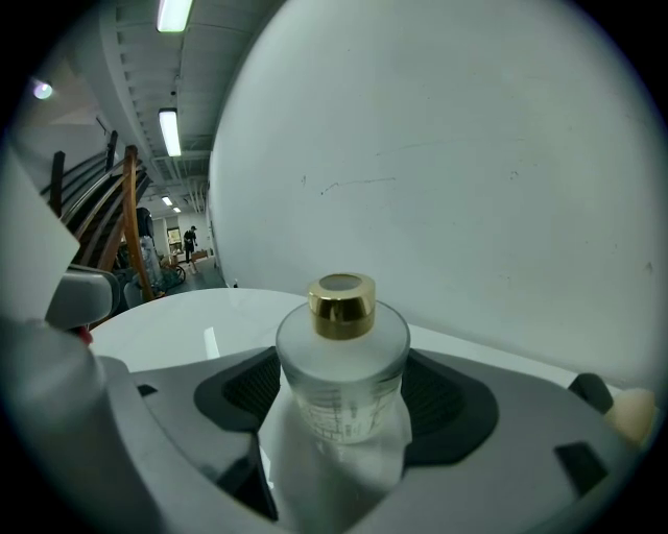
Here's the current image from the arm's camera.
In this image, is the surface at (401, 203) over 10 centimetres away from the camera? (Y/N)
Y
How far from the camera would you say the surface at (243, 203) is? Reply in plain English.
It's roughly 65.2 centimetres from the lens.
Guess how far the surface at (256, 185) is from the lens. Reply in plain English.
Around 49.3 centimetres.
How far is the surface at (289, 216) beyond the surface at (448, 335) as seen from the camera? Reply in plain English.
The gap is 19.9 centimetres.
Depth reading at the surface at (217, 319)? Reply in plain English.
I'd estimate 20.6 centimetres.
